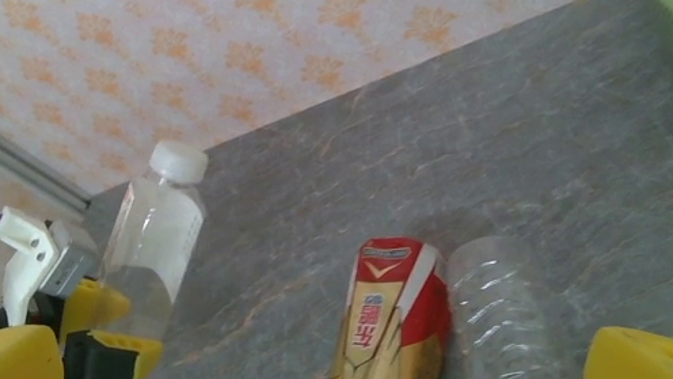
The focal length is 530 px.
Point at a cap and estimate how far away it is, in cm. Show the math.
Pixel: (175, 162)
Endpoints: (153, 153), (205, 171)
Size in the image = √((205 - 153)² + (171 - 153)²) = 55 px
True size ≈ 3.9 cm
Depth = focal length · true size / size in the image = 530 · 3.9 / 55 = 37.6 cm
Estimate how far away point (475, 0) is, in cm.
53.2
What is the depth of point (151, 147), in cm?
81.9
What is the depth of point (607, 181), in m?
0.381
